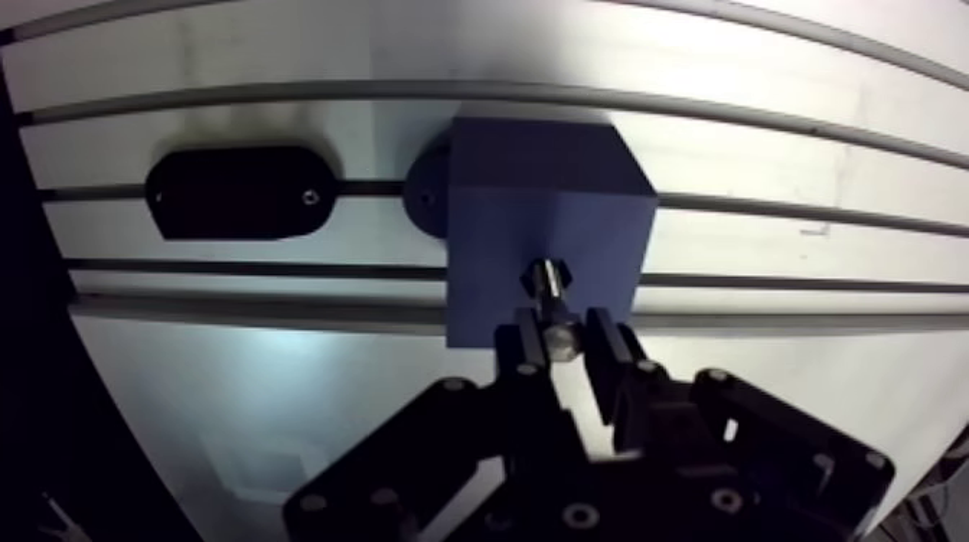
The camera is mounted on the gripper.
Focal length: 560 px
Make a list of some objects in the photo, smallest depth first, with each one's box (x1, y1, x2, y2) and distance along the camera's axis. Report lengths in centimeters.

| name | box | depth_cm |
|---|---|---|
| blue box | [447, 118, 658, 347] | 18.7 |
| black plastic part | [146, 147, 340, 241] | 24.6 |
| black plastic part | [404, 134, 451, 239] | 25.1 |

